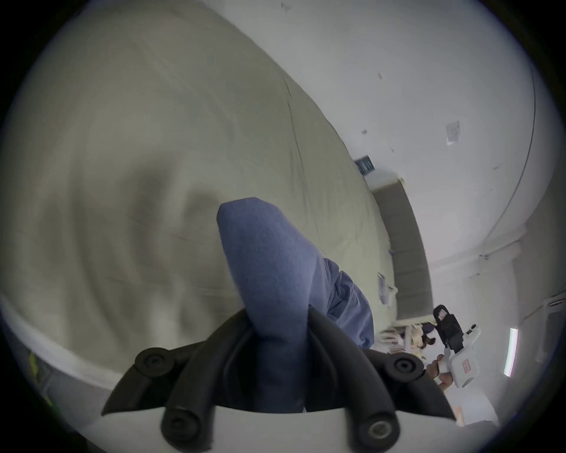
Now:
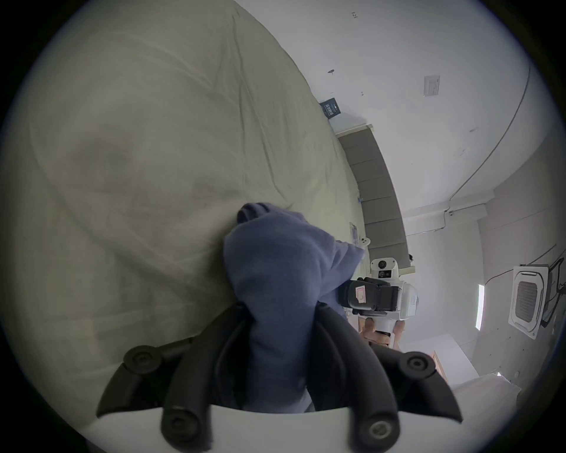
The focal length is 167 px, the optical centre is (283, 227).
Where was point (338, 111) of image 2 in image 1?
[372, 168]
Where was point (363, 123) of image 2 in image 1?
[395, 177]
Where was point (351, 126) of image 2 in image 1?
[384, 181]
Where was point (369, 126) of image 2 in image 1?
[400, 180]
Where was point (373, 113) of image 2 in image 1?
[404, 167]
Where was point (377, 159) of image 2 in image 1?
[407, 212]
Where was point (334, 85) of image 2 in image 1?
[368, 144]
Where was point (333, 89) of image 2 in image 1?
[367, 148]
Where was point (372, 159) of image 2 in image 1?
[402, 212]
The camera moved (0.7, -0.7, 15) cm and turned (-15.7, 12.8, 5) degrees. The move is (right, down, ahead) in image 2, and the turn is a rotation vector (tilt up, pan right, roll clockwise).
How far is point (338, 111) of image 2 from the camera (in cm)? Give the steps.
Same point in image 1: (372, 168)
Lens distortion: too large to triangulate
Depth ≈ 104.9 cm
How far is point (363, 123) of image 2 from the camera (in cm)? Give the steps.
Same point in image 1: (395, 177)
Lens distortion: too large to triangulate
Depth ≈ 114.7 cm
